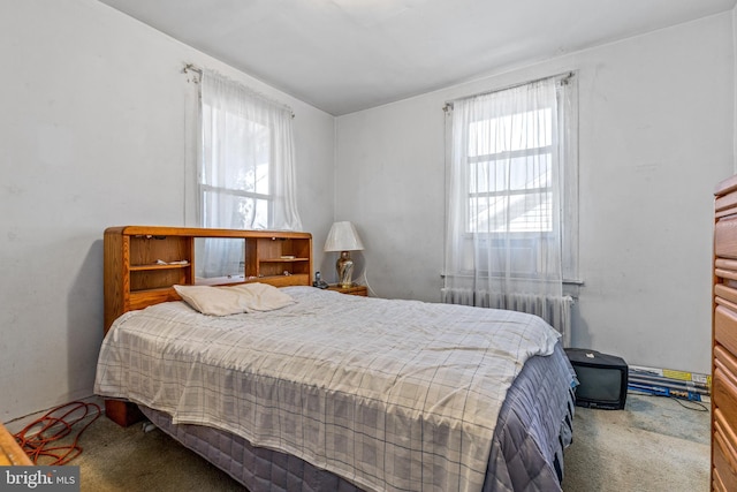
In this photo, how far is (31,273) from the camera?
194cm

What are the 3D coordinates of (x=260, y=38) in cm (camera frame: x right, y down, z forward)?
(-82, -158, 260)

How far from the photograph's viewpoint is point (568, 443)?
1.55 m

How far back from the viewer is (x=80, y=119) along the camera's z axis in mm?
2131

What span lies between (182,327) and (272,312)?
55 cm

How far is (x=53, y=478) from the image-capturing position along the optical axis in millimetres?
1047

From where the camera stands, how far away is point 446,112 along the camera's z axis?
135 inches

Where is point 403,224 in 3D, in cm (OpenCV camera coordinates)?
(38, -24, 373)

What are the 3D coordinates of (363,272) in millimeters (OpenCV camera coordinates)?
(-61, 311, 4008)

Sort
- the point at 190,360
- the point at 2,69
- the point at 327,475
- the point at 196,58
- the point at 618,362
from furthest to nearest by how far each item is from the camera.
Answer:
the point at 196,58 > the point at 618,362 > the point at 2,69 > the point at 190,360 > the point at 327,475

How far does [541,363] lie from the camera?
145 cm

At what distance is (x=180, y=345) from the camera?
1.61 meters

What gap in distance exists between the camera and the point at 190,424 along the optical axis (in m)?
1.52

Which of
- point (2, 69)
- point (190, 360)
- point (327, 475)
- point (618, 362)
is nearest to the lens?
point (327, 475)

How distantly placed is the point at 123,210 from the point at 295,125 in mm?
1912

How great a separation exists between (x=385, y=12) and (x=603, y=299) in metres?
2.69

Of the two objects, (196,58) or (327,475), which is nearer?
(327,475)

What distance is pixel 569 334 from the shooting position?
109 inches

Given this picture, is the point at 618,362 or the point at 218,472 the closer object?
the point at 218,472

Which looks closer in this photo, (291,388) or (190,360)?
(291,388)

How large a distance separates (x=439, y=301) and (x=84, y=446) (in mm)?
2822

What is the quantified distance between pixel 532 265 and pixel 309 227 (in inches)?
90.1

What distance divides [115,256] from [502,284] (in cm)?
293
